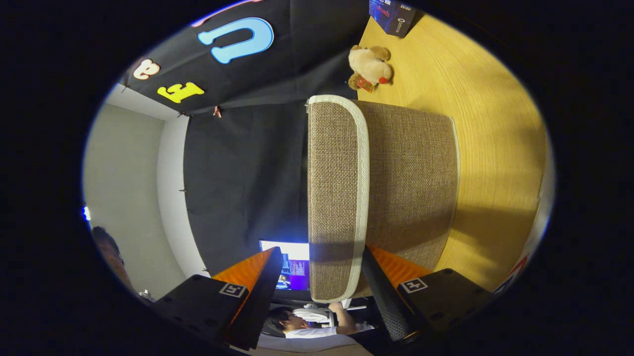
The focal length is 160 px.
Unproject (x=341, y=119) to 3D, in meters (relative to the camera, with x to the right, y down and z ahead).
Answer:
(0.015, -0.057, 0.114)

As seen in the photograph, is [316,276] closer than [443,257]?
Yes

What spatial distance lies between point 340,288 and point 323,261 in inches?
1.98

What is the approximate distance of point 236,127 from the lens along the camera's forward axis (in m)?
1.045

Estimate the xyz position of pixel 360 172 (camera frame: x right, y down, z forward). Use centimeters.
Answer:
(3.0, -1.0, 12.0)

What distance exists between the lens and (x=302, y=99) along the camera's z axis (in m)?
0.976

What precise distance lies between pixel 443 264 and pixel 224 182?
128.4cm

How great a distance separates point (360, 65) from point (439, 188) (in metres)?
0.371

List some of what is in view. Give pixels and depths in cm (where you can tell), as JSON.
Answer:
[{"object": "beige plush toy", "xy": [370, 67], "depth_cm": 26.3}, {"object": "dark carton", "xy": [394, 14]}, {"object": "lit screen", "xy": [294, 269]}, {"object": "wooden table", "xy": [501, 148]}, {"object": "person", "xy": [297, 323]}, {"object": "storage box", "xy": [411, 183], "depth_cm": 13.9}]

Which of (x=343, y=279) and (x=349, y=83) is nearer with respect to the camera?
(x=343, y=279)

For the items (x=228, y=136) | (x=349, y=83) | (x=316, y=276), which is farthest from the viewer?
(x=228, y=136)

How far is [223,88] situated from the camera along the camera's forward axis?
76.6cm

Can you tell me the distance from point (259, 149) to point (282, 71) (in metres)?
0.615

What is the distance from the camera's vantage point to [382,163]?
5.24 inches

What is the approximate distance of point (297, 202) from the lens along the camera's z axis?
1.052 m

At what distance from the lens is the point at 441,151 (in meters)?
0.137

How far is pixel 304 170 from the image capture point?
3.407 feet

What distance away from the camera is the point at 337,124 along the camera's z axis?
0.114 metres
